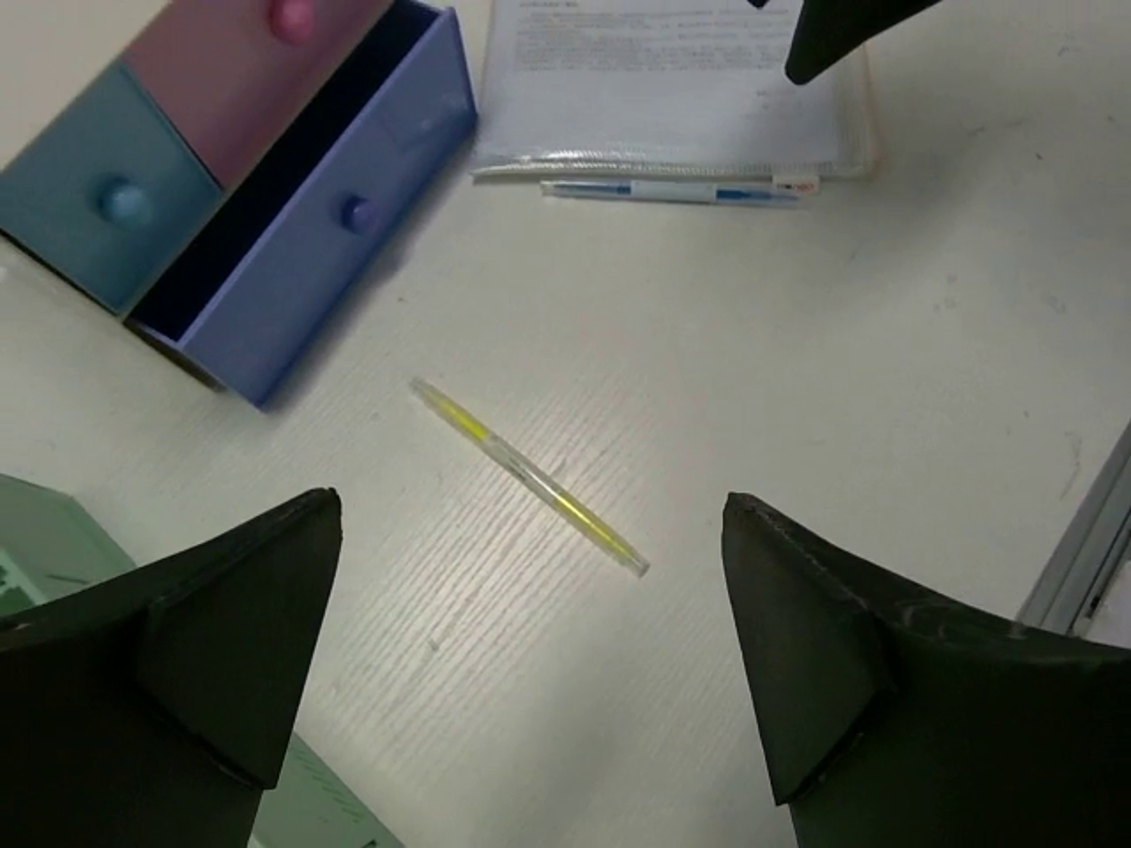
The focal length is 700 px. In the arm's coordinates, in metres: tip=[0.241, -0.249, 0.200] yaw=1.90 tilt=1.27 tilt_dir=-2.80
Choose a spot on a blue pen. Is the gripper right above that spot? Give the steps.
Blue pen: pixel (594, 189)
Going straight down, the gripper lands at: (563, 618)
Error right in the image: about 0.019 m
Error up in the image: about 0.242 m
Image right, in the arm's axes = (cos(yaw), sin(yaw)) = (cos(1.90), sin(1.90)) = (-0.323, 0.946)
Image up, in the arm's axes = (-sin(yaw), cos(yaw)) = (-0.946, -0.323)
Move = error right * image right + error up * image up = 0.019 * (-0.323, 0.946) + 0.242 * (-0.946, -0.323) = (-0.235, -0.060) m
New position = tip + move = (0.241, -0.249) + (-0.235, -0.060) = (0.006, -0.309) m
Length of the move = sqrt((-0.235)^2 + (-0.060)^2) = 0.243 m
Lined up (within 0.02 m)? 0.243 >= 0.02, so no
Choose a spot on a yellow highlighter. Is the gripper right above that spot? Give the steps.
Yellow highlighter: pixel (442, 405)
Going straight down, the gripper lands at: (563, 618)
Error right in the image: about -0.063 m
Error up in the image: about 0.109 m
Image right, in the arm's axes = (cos(yaw), sin(yaw)) = (cos(1.90), sin(1.90)) = (-0.323, 0.946)
Image up, in the arm's axes = (-sin(yaw), cos(yaw)) = (-0.946, -0.323)
Move = error right * image right + error up * image up = -0.063 * (-0.323, 0.946) + 0.109 * (-0.946, -0.323) = (-0.083, -0.095) m
New position = tip + move = (0.241, -0.249) + (-0.083, -0.095) = (0.158, -0.344) m
Length of the move = sqrt((-0.083)^2 + (-0.095)^2) = 0.126 m
Lined up (within 0.02 m)? 0.126 >= 0.02, so no
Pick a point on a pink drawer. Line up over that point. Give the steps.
Pink drawer: pixel (230, 66)
Going straight down, the gripper lands at: (563, 618)
Error right in the image: about -0.137 m
Error up in the image: about 0.214 m
Image right, in the arm's axes = (cos(yaw), sin(yaw)) = (cos(1.90), sin(1.90)) = (-0.323, 0.946)
Image up, in the arm's axes = (-sin(yaw), cos(yaw)) = (-0.946, -0.323)
Move = error right * image right + error up * image up = -0.137 * (-0.323, 0.946) + 0.214 * (-0.946, -0.323) = (-0.158, -0.199) m
New position = tip + move = (0.241, -0.249) + (-0.158, -0.199) = (0.083, -0.448) m
Length of the move = sqrt((-0.158)^2 + (-0.199)^2) = 0.254 m
Lined up to begin with (within 0.02 m)? 0.254 >= 0.02, so no
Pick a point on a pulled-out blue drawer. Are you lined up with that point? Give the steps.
Pulled-out blue drawer: pixel (241, 301)
Going straight down, the gripper lands at: (563, 618)
Error right in the image: about -0.147 m
Error up in the image: about 0.136 m
Image right, in the arm's axes = (cos(yaw), sin(yaw)) = (cos(1.90), sin(1.90)) = (-0.323, 0.946)
Image up, in the arm's axes = (-sin(yaw), cos(yaw)) = (-0.946, -0.323)
Move = error right * image right + error up * image up = -0.147 * (-0.323, 0.946) + 0.136 * (-0.946, -0.323) = (-0.081, -0.183) m
New position = tip + move = (0.241, -0.249) + (-0.081, -0.183) = (0.160, -0.432) m
Length of the move = sqrt((-0.081)^2 + (-0.183)^2) = 0.200 m
Lined up (within 0.02 m)? 0.200 >= 0.02, so no
